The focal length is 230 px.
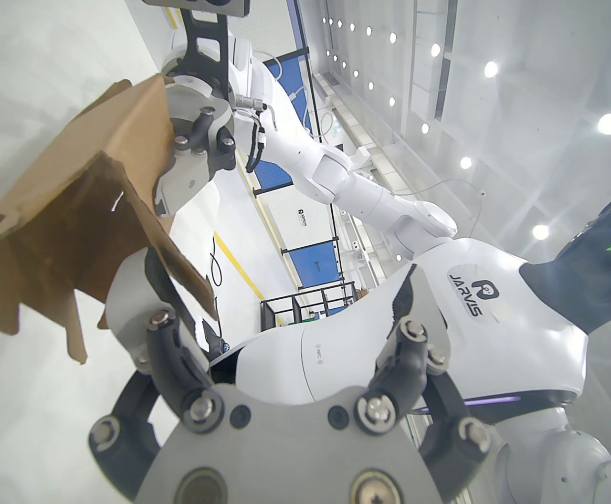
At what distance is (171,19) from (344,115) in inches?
198.39

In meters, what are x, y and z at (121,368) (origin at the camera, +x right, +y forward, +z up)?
(-0.192, 0.246, -0.126)

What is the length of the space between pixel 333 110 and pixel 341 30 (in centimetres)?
181.0

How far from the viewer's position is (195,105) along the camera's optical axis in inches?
6.68

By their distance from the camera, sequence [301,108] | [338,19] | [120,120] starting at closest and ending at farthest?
[120,120] → [301,108] → [338,19]

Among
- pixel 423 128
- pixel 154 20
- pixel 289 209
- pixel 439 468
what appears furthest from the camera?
pixel 423 128

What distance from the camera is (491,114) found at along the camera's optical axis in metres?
3.102

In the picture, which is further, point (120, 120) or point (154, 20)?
point (154, 20)

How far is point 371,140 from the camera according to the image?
5.848m

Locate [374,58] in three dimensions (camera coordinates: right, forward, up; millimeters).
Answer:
(1864, 4907, 4459)

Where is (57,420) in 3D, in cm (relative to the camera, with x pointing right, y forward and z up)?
(-19.6, 16.8, -13.7)

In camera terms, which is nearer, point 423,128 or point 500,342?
point 500,342

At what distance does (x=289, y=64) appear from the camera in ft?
7.600

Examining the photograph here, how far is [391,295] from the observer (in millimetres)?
423

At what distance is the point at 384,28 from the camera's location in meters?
4.286

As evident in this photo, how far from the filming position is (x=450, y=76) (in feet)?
11.377

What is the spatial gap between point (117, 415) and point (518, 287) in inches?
18.14

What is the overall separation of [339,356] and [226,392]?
41.8 cm

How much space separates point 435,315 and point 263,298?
2700mm

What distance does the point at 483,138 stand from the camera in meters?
3.345

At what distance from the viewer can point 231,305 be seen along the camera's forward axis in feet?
6.240

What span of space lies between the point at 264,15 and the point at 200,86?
284.5cm

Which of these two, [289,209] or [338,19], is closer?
[289,209]
